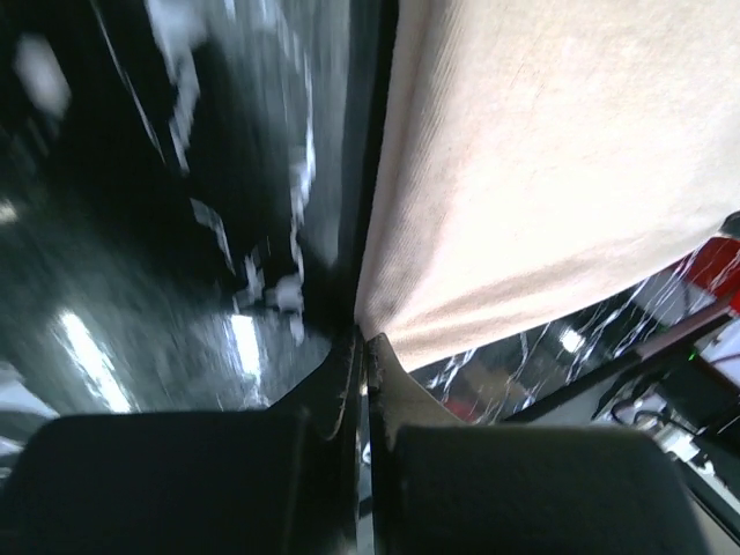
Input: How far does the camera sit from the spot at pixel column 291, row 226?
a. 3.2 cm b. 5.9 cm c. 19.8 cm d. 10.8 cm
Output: d
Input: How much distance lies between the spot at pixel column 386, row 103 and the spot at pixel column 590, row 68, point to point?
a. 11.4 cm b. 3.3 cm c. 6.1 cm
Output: c
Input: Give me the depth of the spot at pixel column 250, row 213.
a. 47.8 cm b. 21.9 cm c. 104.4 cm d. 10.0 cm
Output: d
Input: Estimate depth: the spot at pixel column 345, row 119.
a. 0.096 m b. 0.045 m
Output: a
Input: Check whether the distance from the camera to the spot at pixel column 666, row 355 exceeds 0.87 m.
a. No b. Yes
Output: a
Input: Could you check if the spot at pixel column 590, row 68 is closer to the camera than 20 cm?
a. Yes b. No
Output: a
